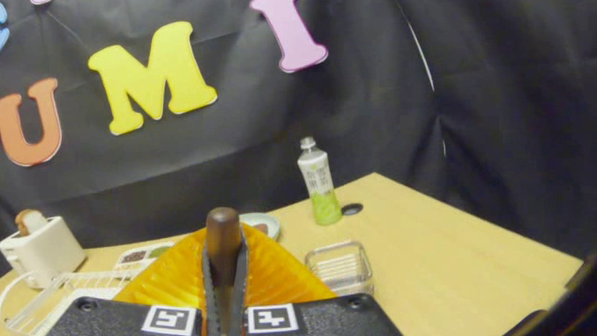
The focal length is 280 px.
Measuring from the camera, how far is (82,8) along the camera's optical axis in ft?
1.832

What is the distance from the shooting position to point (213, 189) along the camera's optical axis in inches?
32.55

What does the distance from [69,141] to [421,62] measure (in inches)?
48.78

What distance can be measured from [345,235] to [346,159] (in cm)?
43.0

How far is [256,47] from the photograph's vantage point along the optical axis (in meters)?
0.770

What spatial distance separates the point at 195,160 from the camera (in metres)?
0.794

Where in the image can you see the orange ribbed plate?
[280, 277]

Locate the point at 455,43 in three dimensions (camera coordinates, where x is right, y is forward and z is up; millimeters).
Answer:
(531, 714, 395)

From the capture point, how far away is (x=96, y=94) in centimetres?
65.9

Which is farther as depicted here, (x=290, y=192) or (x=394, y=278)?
(x=290, y=192)

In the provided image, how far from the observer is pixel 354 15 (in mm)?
819

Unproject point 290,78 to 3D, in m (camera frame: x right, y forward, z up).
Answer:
(-0.017, 0.817, 0.306)

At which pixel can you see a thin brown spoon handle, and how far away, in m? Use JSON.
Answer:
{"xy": [223, 232], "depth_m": 0.109}

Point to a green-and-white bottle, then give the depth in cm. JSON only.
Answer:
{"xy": [318, 182], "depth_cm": 58.1}

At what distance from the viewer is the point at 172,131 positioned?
762 millimetres

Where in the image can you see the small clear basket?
(340, 267)

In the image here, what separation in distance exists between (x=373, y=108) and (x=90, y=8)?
39.87 inches

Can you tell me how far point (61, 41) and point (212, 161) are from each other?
674 mm

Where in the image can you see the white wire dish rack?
(67, 298)

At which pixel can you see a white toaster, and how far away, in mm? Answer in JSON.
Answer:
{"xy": [41, 248], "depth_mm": 417}

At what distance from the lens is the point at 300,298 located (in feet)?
0.290

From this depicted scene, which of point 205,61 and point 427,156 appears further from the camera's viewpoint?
point 427,156

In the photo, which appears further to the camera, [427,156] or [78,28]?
[427,156]
